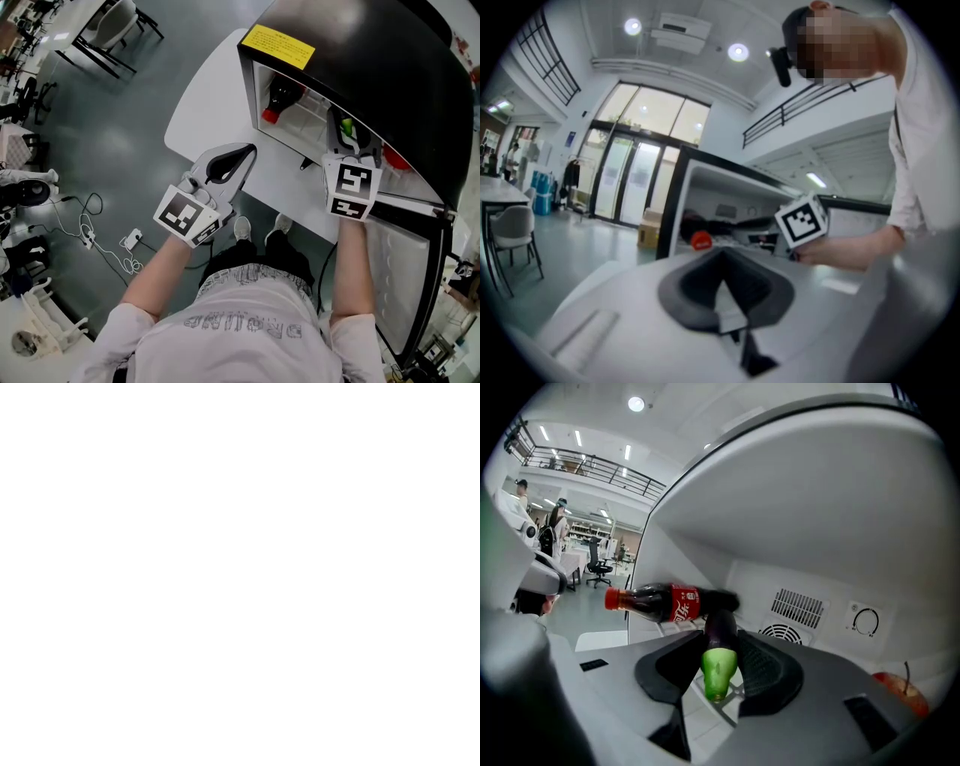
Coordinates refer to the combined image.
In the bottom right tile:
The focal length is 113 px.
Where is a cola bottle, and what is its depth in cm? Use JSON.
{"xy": [668, 603], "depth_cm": 14.0}
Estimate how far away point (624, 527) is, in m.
3.56
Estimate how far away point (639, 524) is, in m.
3.85
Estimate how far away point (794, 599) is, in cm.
17.7
